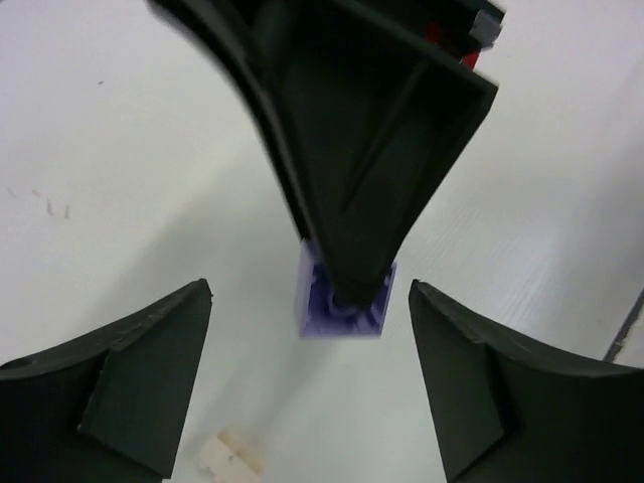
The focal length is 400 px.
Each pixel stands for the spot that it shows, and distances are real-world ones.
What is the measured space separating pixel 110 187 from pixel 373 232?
1.099 feet

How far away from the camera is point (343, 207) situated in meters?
0.119

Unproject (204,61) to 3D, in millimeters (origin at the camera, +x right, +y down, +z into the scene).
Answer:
(-127, -188, 409)

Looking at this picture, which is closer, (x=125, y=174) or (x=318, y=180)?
(x=318, y=180)

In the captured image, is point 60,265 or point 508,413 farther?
point 60,265

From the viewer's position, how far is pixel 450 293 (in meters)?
0.360

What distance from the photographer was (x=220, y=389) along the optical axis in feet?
1.088

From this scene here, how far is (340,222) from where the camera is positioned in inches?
4.72

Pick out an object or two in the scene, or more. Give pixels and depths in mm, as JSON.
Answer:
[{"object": "pale purple brick", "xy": [348, 320], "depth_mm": 142}]

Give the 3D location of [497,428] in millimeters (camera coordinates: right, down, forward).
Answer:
(34, 37, 77)

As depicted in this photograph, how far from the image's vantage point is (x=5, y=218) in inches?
14.19

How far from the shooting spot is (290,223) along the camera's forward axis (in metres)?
0.370

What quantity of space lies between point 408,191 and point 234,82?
0.230 feet

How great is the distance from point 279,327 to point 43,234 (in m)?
0.233

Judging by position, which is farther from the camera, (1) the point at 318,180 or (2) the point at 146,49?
(2) the point at 146,49

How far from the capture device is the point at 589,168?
0.397 m

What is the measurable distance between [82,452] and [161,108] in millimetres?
385

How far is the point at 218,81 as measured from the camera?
405mm
